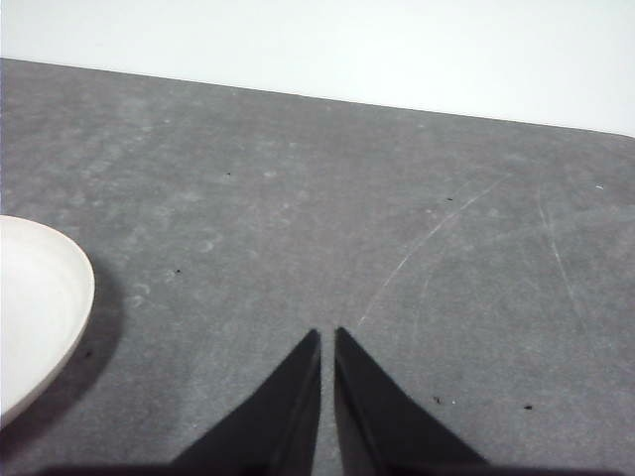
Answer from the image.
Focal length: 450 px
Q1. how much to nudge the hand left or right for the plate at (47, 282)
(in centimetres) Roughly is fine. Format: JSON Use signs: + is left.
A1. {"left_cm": 18}

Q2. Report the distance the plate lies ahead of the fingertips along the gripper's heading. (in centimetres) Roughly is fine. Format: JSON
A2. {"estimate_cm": 15}

